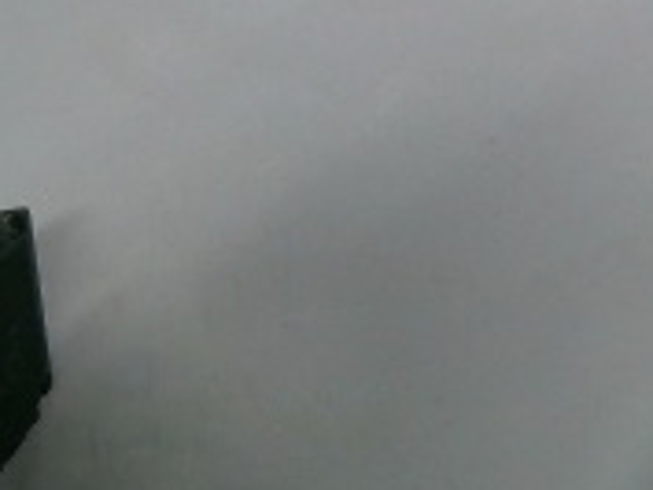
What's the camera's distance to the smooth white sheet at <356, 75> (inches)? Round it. 4 in.
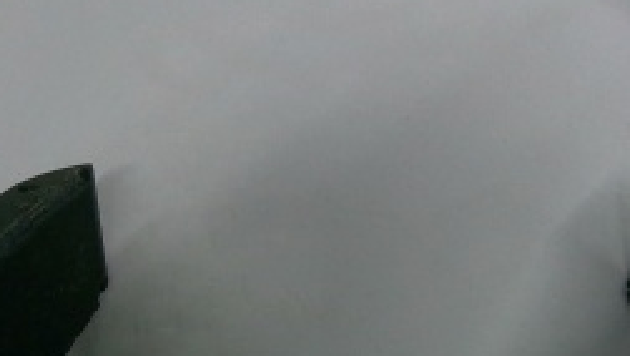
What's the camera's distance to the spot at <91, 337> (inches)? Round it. 4 in.
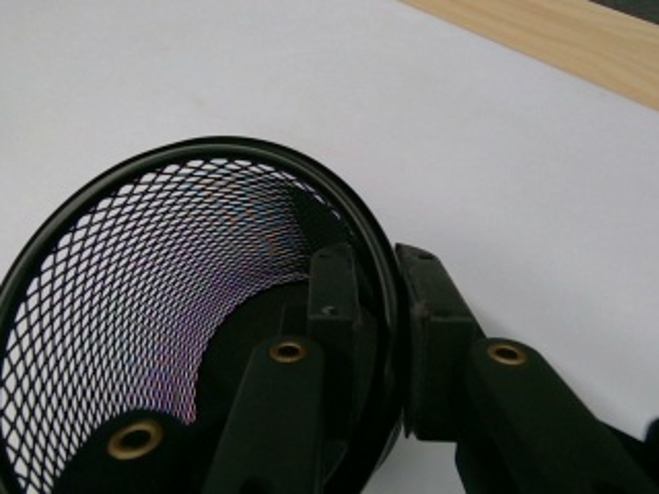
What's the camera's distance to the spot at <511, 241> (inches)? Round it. 9 in.
